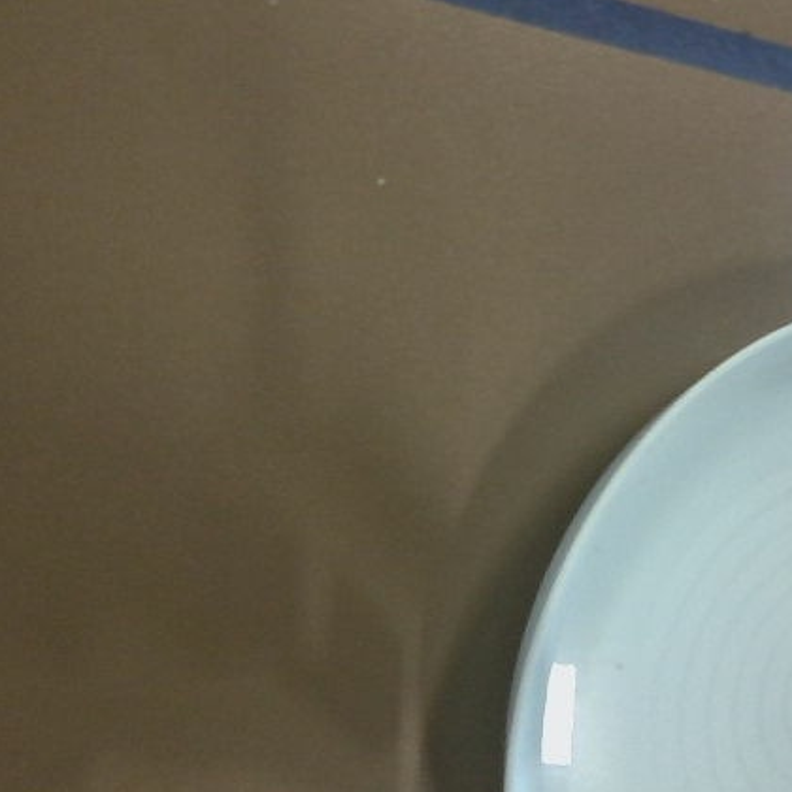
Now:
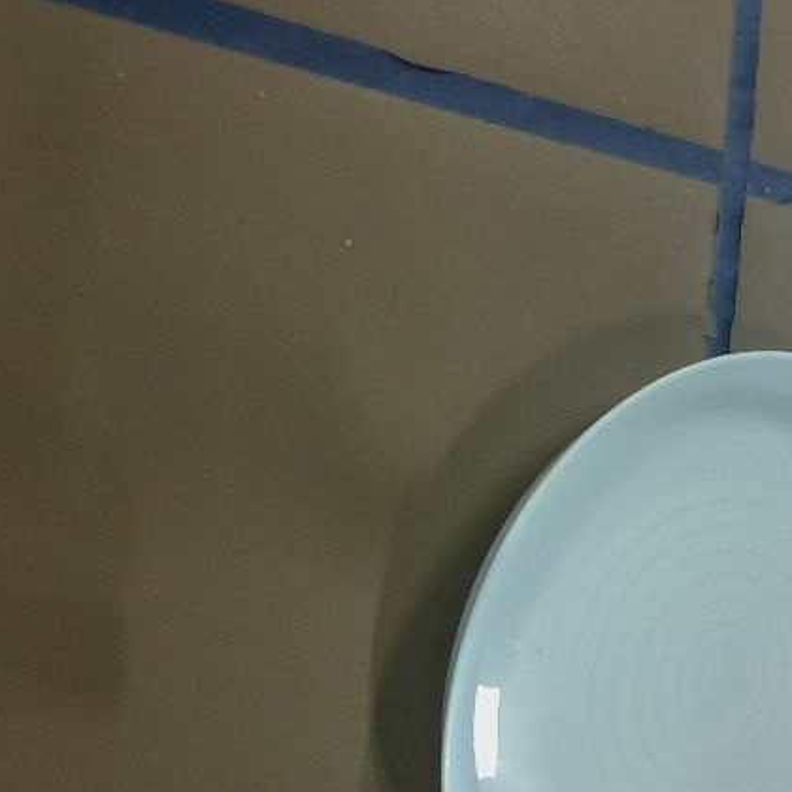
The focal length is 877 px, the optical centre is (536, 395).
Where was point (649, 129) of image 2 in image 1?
[745, 34]
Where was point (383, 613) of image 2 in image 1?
[435, 622]
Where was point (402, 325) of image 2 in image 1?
[449, 279]
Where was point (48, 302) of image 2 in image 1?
[21, 261]
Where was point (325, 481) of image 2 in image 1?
[361, 468]
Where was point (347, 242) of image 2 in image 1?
[381, 180]
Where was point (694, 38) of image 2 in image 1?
out of view
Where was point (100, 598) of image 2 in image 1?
[99, 611]
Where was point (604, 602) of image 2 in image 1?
[695, 604]
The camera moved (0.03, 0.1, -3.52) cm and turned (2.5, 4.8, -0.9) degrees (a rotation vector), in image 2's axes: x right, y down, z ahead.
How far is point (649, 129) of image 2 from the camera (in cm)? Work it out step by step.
Match in image 1: (745, 34)
Lens distortion: small
Without the rotation = (745, 34) rotated by (-2.5, -4.8, 0.9) degrees = (671, 86)
Parallax in y = 86 - 129 = -43 px
Pixels from centre = 86 - 395 = -309 px
Depth = (focal length * move down - pixels from centre * move ahead) / parallax = (877 * 0.1 - (-309) * (-3.52)) / (-43) = (87.7 - 1087.68) / (-43) = -999.98 / (-43) = 23.3 cm
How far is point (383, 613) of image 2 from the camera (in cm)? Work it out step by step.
Match in image 1: (435, 622)
Lens distortion: small
Without the rotation = (435, 622) rotated by (-2.5, -4.8, 0.9) degrees = (354, 664)
Parallax in y = 664 - 613 = 51 px
Pixels from centre = 664 - 395 = 269 px
Depth = (focal length * move down - pixels from centre * move ahead) / parallax = (877 * 0.1 - 269 * (-3.52)) / 51 = (87.7 - (-946.88)) / 51 = 1034.58 / 51 = 20.3 cm
